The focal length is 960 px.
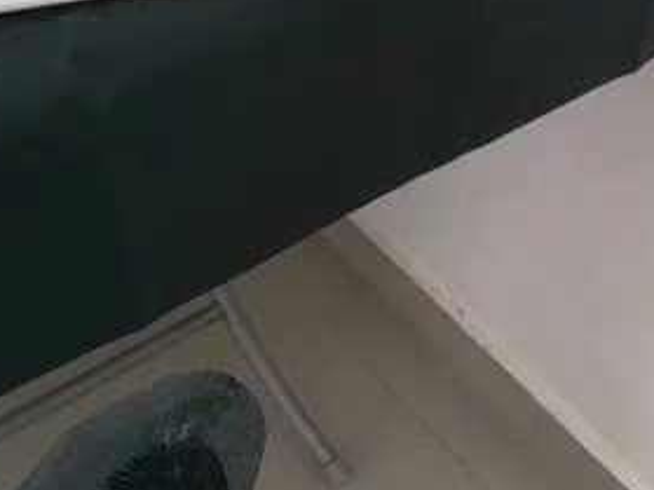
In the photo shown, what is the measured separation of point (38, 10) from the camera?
0.256 meters

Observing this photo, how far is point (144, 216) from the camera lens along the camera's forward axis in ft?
0.955

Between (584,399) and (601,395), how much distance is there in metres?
0.023

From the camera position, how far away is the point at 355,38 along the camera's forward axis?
30.4 centimetres

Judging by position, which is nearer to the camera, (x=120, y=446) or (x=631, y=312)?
(x=120, y=446)

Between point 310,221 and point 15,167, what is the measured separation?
4.37 inches

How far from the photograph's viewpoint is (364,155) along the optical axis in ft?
1.112

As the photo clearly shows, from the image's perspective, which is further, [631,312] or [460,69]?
[631,312]

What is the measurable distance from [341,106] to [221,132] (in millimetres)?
45

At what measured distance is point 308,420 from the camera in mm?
907

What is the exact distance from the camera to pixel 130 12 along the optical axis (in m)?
0.261

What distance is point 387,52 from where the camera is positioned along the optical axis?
1.039 feet

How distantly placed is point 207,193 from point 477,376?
693 mm

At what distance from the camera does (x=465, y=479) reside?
35.16 inches

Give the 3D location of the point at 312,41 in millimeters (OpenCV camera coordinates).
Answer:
(-3, -61, 293)

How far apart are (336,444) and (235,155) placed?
650mm

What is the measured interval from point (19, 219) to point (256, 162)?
0.241 ft

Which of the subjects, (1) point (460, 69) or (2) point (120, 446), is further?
(1) point (460, 69)

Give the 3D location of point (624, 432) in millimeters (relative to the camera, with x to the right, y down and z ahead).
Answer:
(279, 178, 855)

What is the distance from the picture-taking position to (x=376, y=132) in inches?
13.24

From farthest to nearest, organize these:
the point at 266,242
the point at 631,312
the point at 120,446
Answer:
1. the point at 631,312
2. the point at 266,242
3. the point at 120,446

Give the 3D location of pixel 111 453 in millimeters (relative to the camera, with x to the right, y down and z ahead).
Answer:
(-17, 17, 81)

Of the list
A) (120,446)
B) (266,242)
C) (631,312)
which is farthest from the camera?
(631,312)
